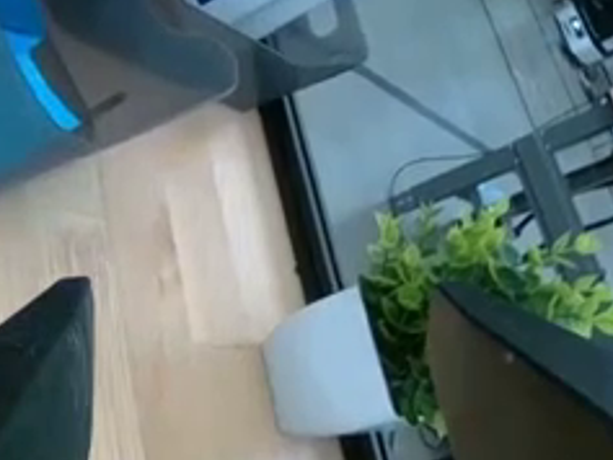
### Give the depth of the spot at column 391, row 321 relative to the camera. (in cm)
40.0 cm.

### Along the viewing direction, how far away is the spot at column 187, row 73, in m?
0.367 m.

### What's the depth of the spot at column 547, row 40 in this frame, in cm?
504.0 cm.

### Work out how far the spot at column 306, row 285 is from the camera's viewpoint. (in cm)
50.7 cm.

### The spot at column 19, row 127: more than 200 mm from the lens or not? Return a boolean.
True

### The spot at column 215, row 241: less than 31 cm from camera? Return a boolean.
False

